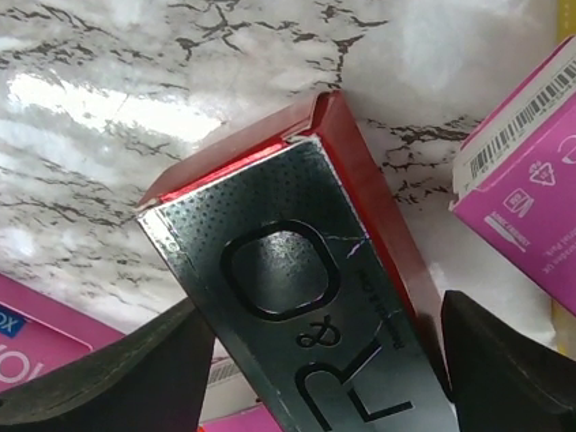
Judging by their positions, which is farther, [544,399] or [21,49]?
[21,49]

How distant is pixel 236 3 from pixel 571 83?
88mm

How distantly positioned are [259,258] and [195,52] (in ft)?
0.208

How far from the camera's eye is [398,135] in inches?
5.71

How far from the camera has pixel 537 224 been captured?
3.37 inches

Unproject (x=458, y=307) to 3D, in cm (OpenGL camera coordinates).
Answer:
(4.0, -2.2, -12.2)

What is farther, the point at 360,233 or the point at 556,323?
the point at 556,323

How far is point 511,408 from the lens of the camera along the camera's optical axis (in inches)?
3.09

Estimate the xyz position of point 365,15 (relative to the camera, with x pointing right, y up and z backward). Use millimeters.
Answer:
(20, 50, -134)

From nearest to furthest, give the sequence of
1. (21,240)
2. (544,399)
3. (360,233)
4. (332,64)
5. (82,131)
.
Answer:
(544,399)
(360,233)
(332,64)
(82,131)
(21,240)

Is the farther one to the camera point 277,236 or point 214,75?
point 214,75

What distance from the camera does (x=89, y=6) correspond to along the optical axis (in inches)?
5.79

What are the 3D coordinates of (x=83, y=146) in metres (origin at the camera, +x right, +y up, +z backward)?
(-0.059, 0.020, -0.165)

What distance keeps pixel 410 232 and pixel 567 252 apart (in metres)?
0.071

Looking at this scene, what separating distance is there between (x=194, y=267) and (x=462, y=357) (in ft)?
0.205

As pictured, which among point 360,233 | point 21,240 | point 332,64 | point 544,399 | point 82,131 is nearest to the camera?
point 544,399

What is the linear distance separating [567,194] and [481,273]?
0.260 feet

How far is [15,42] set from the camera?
15.5cm

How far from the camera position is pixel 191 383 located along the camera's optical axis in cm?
12.4

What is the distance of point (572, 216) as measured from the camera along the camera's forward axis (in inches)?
3.28

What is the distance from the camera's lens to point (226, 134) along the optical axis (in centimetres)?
15.4

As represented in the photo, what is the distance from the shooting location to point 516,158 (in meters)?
0.083

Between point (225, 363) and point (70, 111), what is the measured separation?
0.093 m
